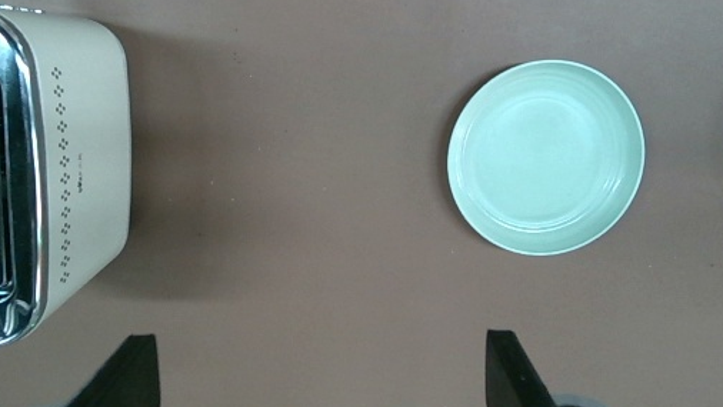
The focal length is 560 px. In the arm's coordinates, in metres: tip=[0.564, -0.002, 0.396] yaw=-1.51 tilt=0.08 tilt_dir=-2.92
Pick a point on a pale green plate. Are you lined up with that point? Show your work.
Pale green plate: at (547, 140)
Going straight down, the gripper lands at: (345, 132)
Error right in the image ≈ 0.206 m
Error up in the image ≈ -0.012 m
Image right, in the arm's axes = (cos(yaw), sin(yaw)) = (cos(-1.51), sin(-1.51)) = (0.061, -0.998)
Image up, in the arm's axes = (-sin(yaw), cos(yaw)) = (0.998, 0.061)
Move = error right × image right + error up × image up = 0.206 × (0.061, -0.998) + (-0.012) × (0.998, 0.061) = (0.001, -0.206) m
Goal = tip + move = (0.564, -0.002) + (0.001, -0.206) = (0.565, -0.208) m
Length of the move = √(0.001² + (-0.206)²) = 0.206 m
Lined up (within 0.02 m)? 0.206 ≥ 0.02, so no
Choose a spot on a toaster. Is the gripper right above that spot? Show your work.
Toaster: at (15, 102)
Going straight down, the gripper lands at: (345, 132)
Error right in the image ≈ -0.219 m
Error up in the image ≈ 0.054 m
Image right, in the arm's axes = (cos(yaw), sin(yaw)) = (cos(-1.51), sin(-1.51)) = (0.061, -0.998)
Image up, in the arm's axes = (-sin(yaw), cos(yaw)) = (0.998, 0.061)
Move = error right × image right + error up × image up = -0.219 × (0.061, -0.998) + 0.054 × (0.998, 0.061) = (0.041, 0.222) m
Goal = tip + move = (0.564, -0.002) + (0.041, 0.222) = (0.605, 0.220) m
Length of the move = √(0.041² + 0.222²) = 0.226 m
Lined up (within 0.02 m)? 0.226 ≥ 0.02, so no
